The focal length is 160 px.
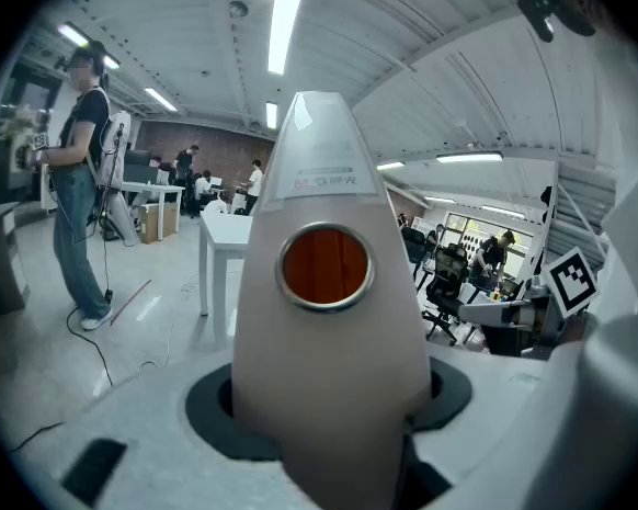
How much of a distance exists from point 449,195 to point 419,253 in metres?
4.34

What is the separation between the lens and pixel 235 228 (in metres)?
0.76

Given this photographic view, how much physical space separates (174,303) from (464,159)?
168.31 inches

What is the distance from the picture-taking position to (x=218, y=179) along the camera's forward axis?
4076 millimetres

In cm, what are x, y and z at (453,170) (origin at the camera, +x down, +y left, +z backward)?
(-209.0, -323.5, -309.5)

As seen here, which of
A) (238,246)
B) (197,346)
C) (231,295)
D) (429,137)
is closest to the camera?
(238,246)

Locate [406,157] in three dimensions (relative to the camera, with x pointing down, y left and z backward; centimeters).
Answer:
(-246.4, -215.3, -351.0)

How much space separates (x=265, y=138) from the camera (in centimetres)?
437.5

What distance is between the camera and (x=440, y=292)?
1.82 meters

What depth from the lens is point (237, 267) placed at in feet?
6.54

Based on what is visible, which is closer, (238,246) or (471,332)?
(238,246)

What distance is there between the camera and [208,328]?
3.311 ft

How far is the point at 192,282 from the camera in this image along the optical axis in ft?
4.67

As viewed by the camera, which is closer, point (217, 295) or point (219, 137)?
point (217, 295)

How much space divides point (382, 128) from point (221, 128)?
4.34 m

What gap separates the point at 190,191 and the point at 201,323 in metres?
3.85

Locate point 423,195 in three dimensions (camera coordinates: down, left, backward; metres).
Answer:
(-2.183, -3.779, -5.225)

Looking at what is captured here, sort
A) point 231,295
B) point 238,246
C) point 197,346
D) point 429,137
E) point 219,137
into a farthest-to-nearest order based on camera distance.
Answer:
point 219,137, point 429,137, point 231,295, point 197,346, point 238,246

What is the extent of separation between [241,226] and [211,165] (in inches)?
191.32

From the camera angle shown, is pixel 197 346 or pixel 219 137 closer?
pixel 197 346

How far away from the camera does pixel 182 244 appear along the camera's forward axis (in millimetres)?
2098

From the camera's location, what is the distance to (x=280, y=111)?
119.40 inches

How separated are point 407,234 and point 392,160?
3167 millimetres
